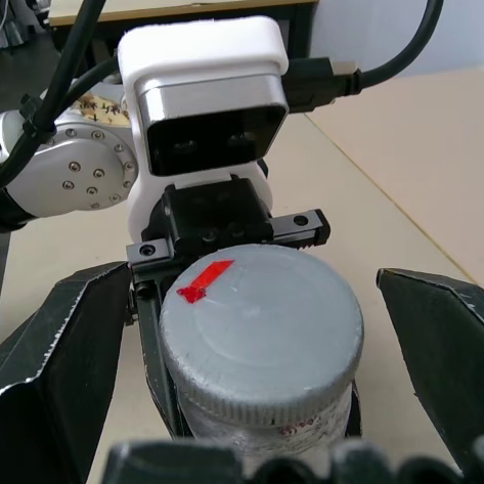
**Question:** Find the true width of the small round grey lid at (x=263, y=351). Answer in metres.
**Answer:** 0.044 metres

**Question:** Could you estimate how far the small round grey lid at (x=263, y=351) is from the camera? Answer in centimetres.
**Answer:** 8.3 centimetres

